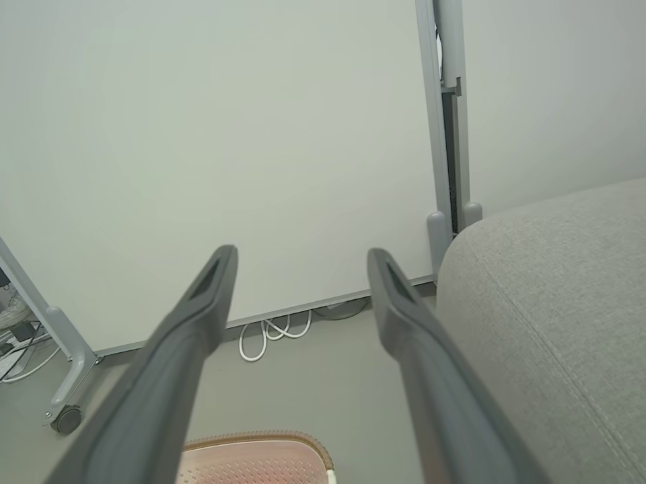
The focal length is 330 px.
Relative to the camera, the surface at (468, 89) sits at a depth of 608 millimetres.
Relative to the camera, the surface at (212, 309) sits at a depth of 80 millimetres.
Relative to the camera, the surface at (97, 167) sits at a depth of 618 millimetres.
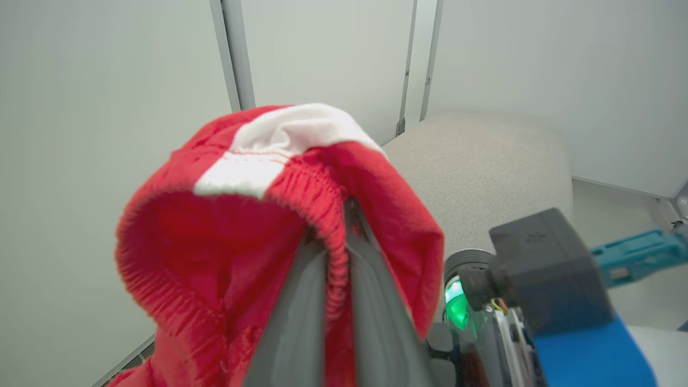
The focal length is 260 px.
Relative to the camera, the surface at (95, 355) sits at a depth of 501 millimetres.
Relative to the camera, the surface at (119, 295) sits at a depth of 512 millimetres.
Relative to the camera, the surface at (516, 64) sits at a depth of 1156 millimetres.
